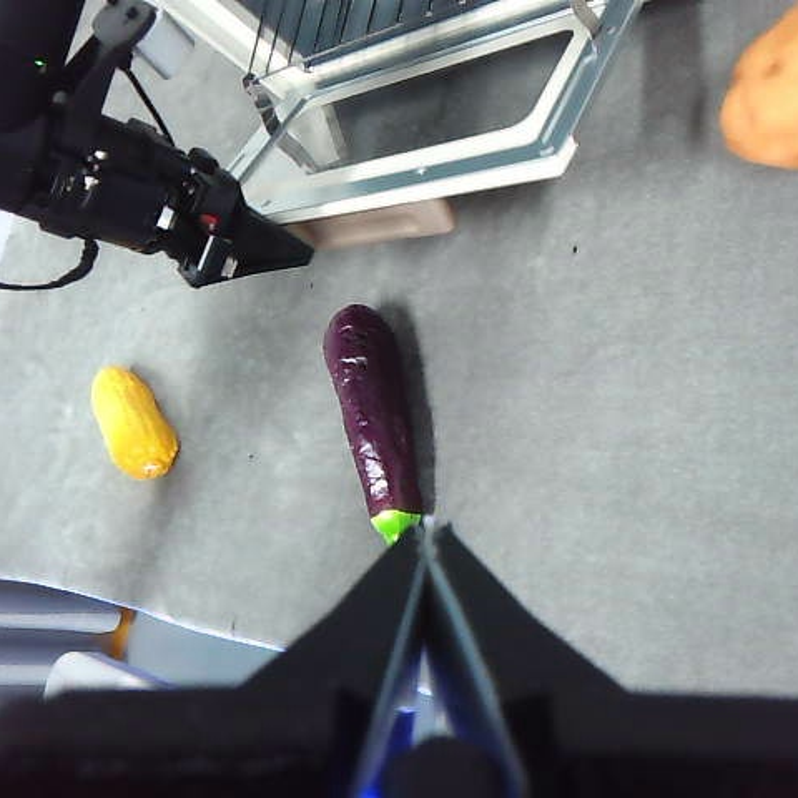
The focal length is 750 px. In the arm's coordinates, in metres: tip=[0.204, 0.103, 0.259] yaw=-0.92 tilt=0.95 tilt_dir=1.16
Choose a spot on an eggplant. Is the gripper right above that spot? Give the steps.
Eggplant: at (363, 361)
Going straight down, the gripper lands at: (757, 660)
Error right in the image ≈ -0.193 m
Error up in the image ≈ 0.177 m
Image right, in the arm's axes = (cos(yaw), sin(yaw)) = (cos(-0.92), sin(-0.92)) = (0.606, -0.796)
Image up, in the arm's axes = (-sin(yaw), cos(yaw)) = (0.796, 0.606)
Move = error right × image right + error up × image up = -0.193 × (0.606, -0.796) + 0.177 × (0.796, 0.606) = (0.024, 0.261) m
New position = tip + move = (0.204, 0.103) + (0.024, 0.261) = (0.228, 0.364) m
Distance to move = √(0.024² + 0.261²) = 0.262 m
Lined up (within 0.02 m)? 0.262 ≥ 0.02, so no
